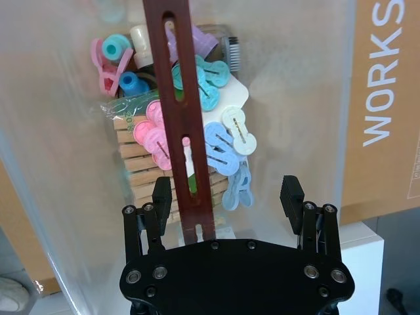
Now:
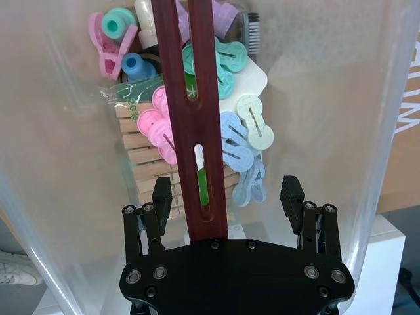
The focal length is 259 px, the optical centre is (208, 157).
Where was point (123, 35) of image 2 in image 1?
[120, 57]
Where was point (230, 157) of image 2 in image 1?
[217, 162]
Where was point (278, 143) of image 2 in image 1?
[262, 151]
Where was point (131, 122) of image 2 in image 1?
[127, 133]
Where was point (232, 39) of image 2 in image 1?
[215, 59]
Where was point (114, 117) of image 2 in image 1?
[112, 129]
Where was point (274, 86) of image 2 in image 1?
[255, 100]
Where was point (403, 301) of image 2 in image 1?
out of view
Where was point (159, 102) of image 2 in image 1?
[153, 114]
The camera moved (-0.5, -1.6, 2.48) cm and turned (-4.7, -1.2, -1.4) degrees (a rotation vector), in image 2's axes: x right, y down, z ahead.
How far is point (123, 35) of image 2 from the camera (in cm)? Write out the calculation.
Match in image 1: (120, 57)
Lens distortion: small
With the camera's turn undone = (120, 57) rotated by (4.7, 1.2, 1.4) degrees = (126, 30)
Parallax in y = 30 − 35 = -5 px, too small to triangulate
Estimated depth ≈ 20.3 cm
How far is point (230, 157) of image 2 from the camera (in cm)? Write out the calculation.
Match in image 1: (217, 162)
Lens distortion: small
With the camera's turn undone = (217, 162) rotated by (4.7, 1.2, 1.4) degrees = (223, 141)
Parallax in y = 141 − 157 = -16 px
Pixels from centre = 141 − 157 = -16 px
Depth = (focal length × move down − pixels from centre × move ahead) / parallax = (259 × (-1.6) − (-16) × 2.48) / (-16) = (-414.4 − (-39.68)) / (-16) = -374.72 / (-16) = 23.4 cm
